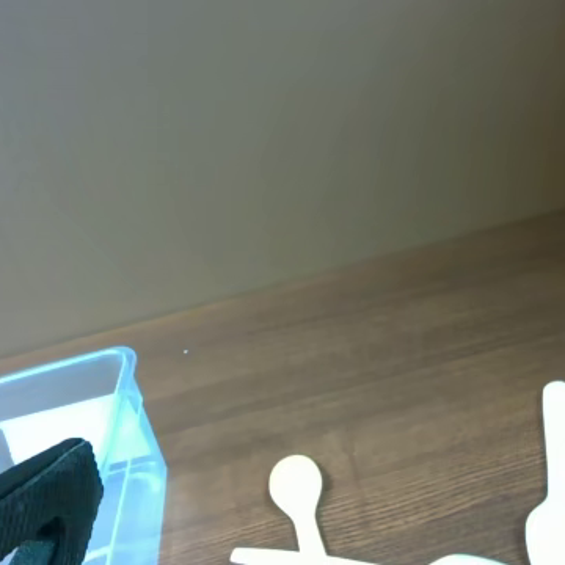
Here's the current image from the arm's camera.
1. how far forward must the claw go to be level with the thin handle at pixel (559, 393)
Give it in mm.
229 mm.
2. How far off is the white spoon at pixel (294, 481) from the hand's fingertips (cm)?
26.3 cm.
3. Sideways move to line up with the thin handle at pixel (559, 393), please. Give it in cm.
15.4 cm to the right.
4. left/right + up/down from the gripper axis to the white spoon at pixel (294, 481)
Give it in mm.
34 mm to the left, 190 mm down.
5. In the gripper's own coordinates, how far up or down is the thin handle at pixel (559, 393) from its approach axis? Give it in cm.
15.5 cm down.
